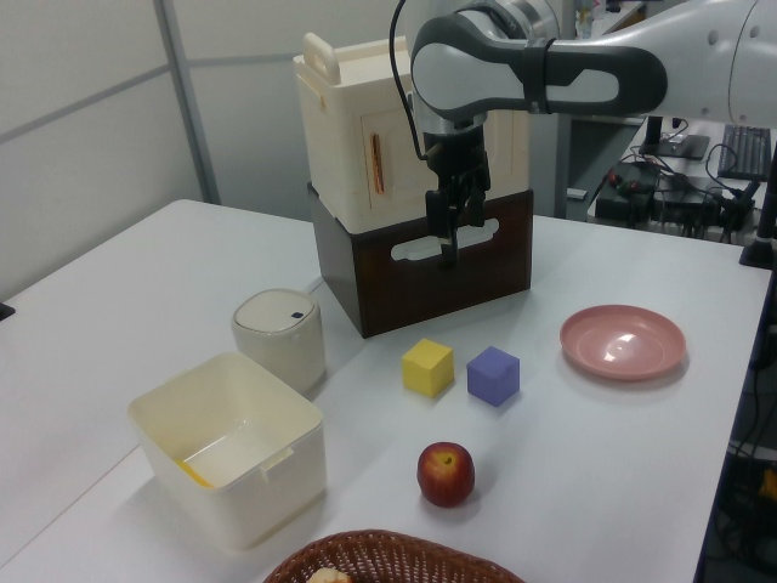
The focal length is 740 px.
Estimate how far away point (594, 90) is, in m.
0.66
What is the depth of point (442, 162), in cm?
91.6
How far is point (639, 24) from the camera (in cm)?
65.7
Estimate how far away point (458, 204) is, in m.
0.94
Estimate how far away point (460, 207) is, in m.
0.94
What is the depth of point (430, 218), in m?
0.93
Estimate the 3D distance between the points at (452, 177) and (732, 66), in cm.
37.8
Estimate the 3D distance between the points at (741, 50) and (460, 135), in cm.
36.9
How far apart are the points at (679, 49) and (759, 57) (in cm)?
6.4
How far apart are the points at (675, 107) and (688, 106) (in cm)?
1.1
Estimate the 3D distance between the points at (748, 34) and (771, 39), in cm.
1.9
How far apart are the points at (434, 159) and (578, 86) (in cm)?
28.1
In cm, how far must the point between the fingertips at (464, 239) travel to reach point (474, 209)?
5.0
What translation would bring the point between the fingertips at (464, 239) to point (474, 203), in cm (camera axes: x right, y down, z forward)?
1.5, -5.1, 1.4
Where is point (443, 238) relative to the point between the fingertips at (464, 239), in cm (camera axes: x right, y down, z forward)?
-3.2, 0.2, -5.6
